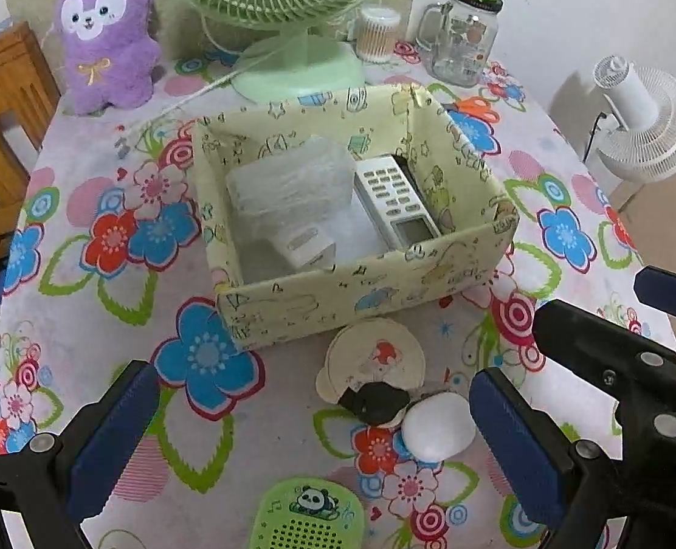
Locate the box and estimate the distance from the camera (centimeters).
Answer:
[351,301], 23.1 centimeters

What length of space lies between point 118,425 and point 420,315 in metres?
0.248

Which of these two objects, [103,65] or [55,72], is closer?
[103,65]

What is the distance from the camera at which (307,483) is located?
22.1cm

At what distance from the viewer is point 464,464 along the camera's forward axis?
241 mm

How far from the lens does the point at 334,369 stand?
0.259 metres

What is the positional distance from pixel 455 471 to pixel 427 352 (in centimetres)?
9.6

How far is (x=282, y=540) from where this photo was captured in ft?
0.653

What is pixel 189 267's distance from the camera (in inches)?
11.52

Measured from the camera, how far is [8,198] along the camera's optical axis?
19.04 inches

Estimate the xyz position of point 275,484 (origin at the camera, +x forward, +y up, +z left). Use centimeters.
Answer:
(22.4, -14.4, 4.0)

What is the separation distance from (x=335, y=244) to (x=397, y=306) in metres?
0.073

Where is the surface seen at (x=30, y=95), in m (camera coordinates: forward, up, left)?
(0.345, 0.249, 0.429)

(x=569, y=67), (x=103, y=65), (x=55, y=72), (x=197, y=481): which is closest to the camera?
(x=197, y=481)

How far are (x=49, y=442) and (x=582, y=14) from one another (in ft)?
3.028

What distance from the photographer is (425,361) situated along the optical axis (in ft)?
0.908

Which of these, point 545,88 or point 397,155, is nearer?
point 397,155

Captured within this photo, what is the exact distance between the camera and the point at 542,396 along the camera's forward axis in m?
0.269
